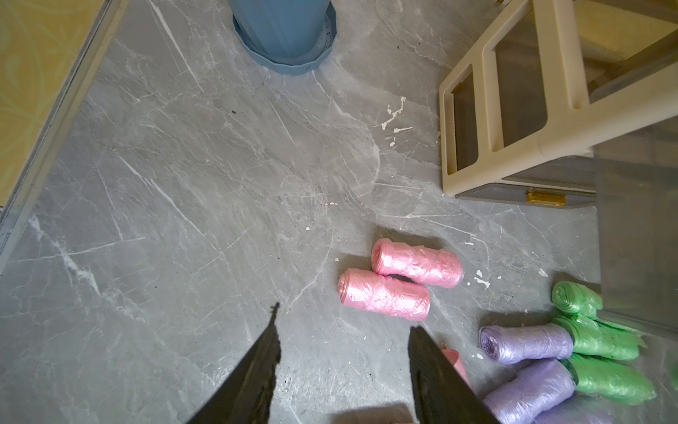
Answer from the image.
Suppose the green roll at (606, 377) and the pink roll at (370, 292) swapped positions. From the camera's view, which side of the pink roll at (370, 292) would the green roll at (606, 377) sit on, left or right?

left

In an unmirrored copy of the camera image, which side of the green roll at (606, 377) would the pink roll at (370, 292) appear on: right or left?

left

